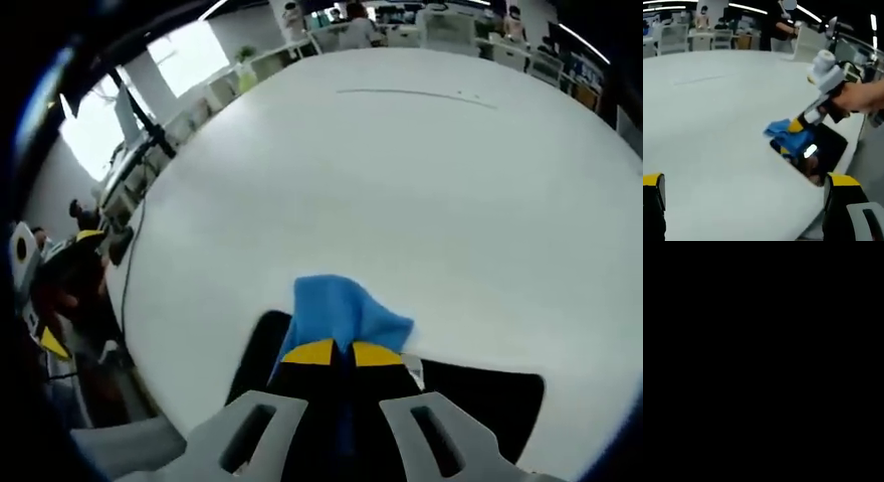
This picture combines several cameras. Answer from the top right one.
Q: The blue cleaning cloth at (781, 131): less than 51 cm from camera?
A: yes
